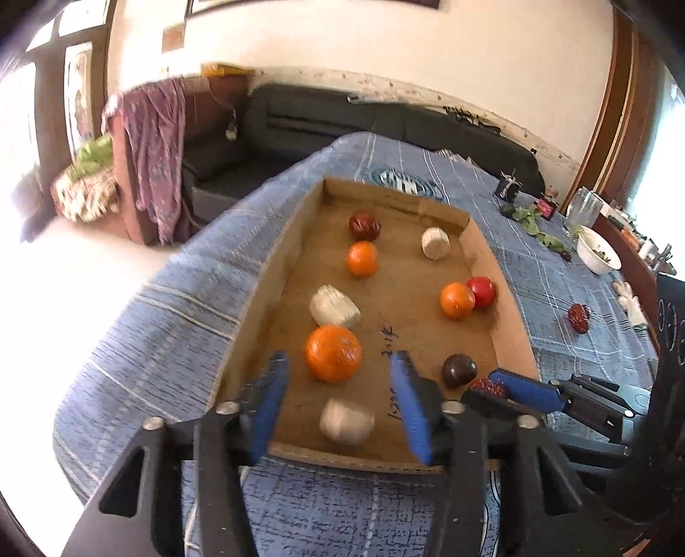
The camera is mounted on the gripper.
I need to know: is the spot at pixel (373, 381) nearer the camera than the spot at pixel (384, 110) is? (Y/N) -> Y
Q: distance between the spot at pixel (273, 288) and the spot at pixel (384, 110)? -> 53.7 inches
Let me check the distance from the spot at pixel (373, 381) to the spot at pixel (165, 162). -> 52.5 inches
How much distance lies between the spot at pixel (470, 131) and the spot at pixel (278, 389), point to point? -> 59.6 inches
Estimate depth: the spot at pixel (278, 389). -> 3.8 inches
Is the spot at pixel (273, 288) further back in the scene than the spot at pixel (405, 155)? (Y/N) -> N
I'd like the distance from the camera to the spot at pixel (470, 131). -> 43.5 inches
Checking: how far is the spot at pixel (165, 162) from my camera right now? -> 37.4 inches
